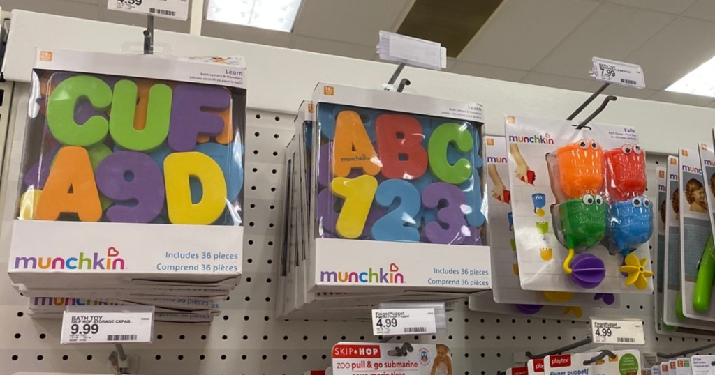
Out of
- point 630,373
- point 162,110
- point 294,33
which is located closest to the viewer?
point 162,110

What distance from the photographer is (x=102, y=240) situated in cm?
65

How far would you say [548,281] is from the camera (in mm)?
905

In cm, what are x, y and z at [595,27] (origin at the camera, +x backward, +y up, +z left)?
(-315, 83, -123)

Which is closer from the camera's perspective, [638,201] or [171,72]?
[171,72]

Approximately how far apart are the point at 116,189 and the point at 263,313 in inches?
13.7

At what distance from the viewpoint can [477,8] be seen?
2959 millimetres

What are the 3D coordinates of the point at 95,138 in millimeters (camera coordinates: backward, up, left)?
(-704, 57, 302)

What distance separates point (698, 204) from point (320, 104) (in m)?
0.76

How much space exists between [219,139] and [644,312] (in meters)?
0.88

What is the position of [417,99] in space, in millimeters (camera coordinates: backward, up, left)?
(-851, 123, -84)

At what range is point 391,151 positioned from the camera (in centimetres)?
81

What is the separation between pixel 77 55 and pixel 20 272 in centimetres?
27

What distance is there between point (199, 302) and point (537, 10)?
104 inches

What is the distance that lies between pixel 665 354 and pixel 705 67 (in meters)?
3.11

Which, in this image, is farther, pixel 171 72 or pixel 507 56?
pixel 507 56

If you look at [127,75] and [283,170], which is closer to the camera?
[127,75]

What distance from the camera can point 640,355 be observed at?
0.99 meters

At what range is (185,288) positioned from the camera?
28.3 inches

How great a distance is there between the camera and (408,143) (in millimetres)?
821

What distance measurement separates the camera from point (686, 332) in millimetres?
1162

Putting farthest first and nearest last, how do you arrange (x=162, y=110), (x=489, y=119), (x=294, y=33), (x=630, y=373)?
(x=294, y=33) → (x=489, y=119) → (x=630, y=373) → (x=162, y=110)

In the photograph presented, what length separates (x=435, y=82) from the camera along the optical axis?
3.67 feet
